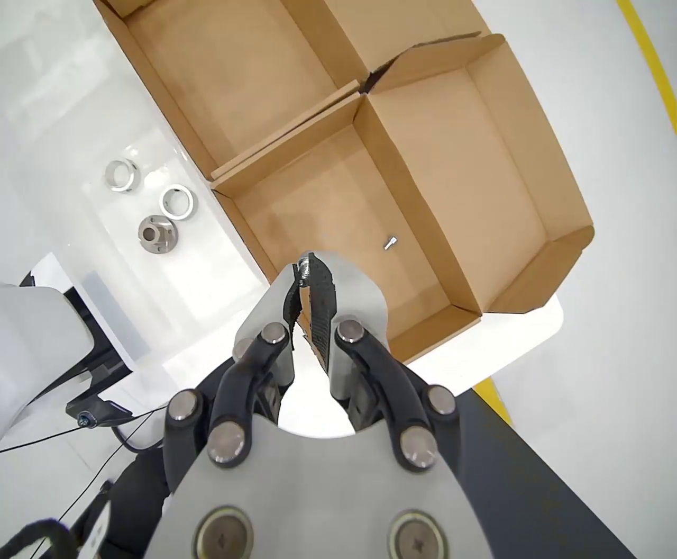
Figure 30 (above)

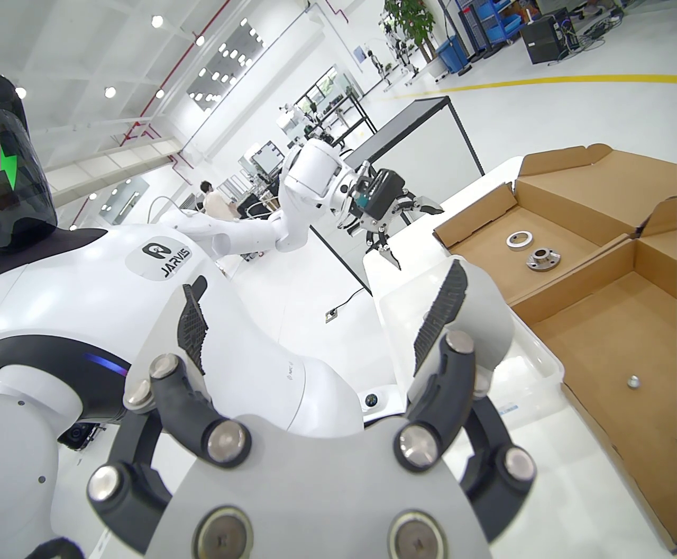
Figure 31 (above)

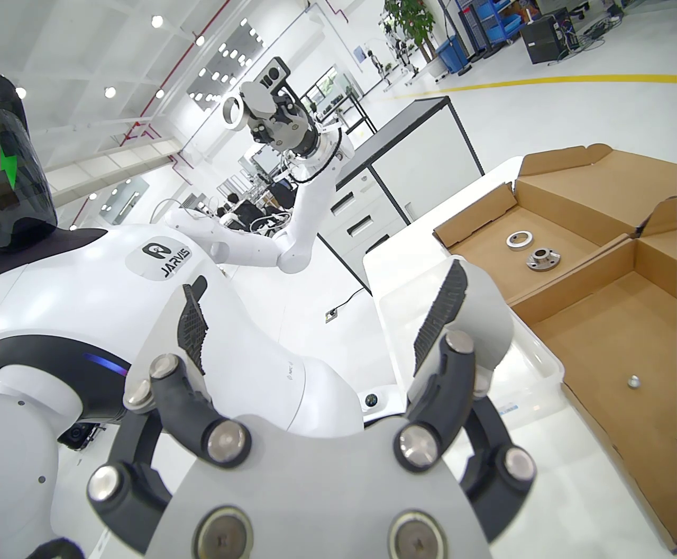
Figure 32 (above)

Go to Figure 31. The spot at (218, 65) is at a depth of 497.7 cm.
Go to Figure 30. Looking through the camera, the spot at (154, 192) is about 36.3 cm away.
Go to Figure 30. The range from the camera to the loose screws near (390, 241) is 36.6 cm.
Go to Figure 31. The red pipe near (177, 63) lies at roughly 473.1 cm from the camera.
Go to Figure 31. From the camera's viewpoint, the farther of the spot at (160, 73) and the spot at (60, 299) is the spot at (160, 73).
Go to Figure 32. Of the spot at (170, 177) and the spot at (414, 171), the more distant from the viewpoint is the spot at (170, 177).
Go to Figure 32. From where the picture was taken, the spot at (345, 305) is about 230.3 cm away.
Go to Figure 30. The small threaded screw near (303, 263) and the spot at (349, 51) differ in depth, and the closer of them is the small threaded screw near (303, 263).
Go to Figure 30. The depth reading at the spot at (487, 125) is 36.8 cm.
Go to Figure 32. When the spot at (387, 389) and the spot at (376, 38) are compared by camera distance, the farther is the spot at (376, 38).
